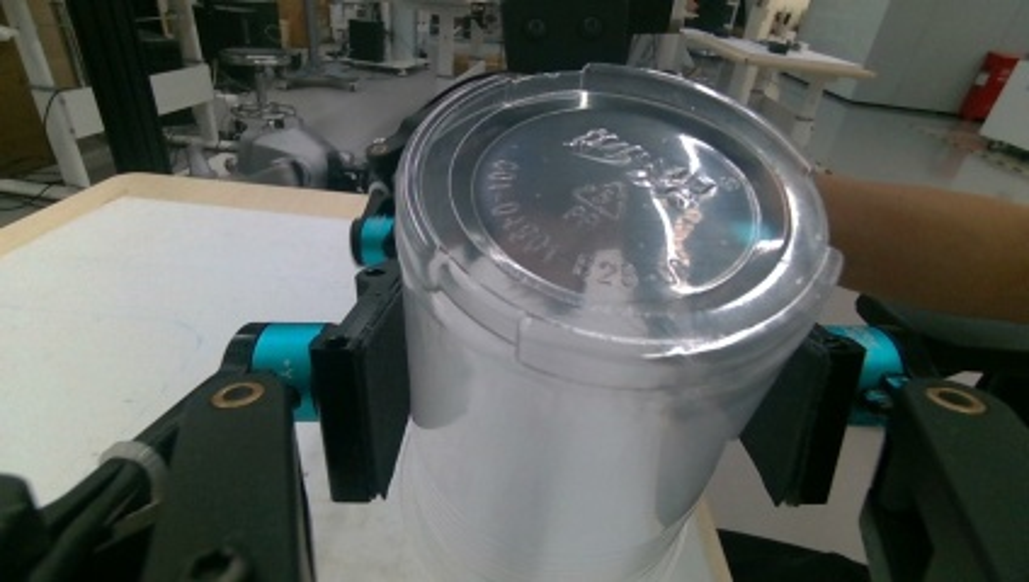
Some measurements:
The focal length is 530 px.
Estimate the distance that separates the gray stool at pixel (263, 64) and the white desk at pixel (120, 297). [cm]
266.0
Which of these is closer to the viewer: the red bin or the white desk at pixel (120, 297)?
white desk
